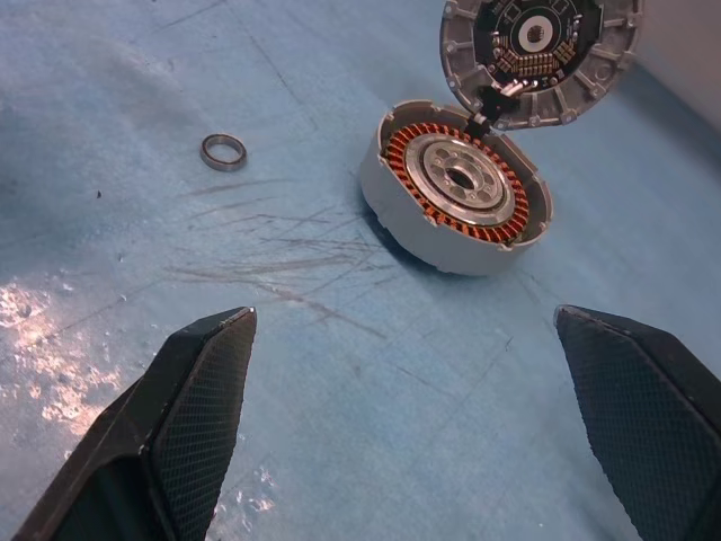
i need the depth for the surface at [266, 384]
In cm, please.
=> 14.5
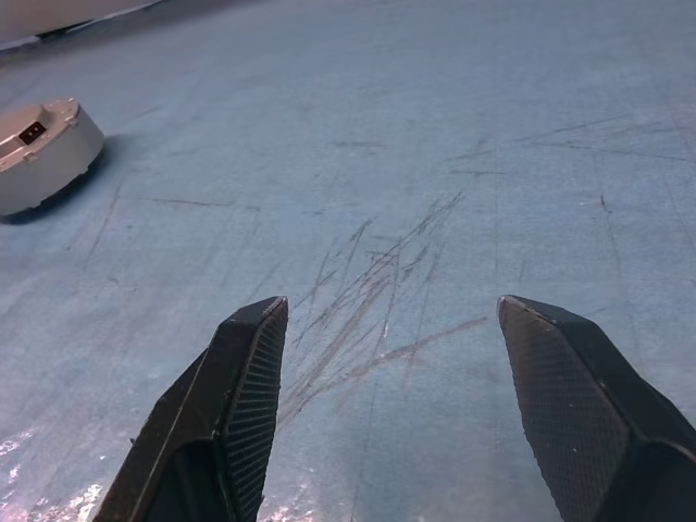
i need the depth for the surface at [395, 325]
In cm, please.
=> 14.5
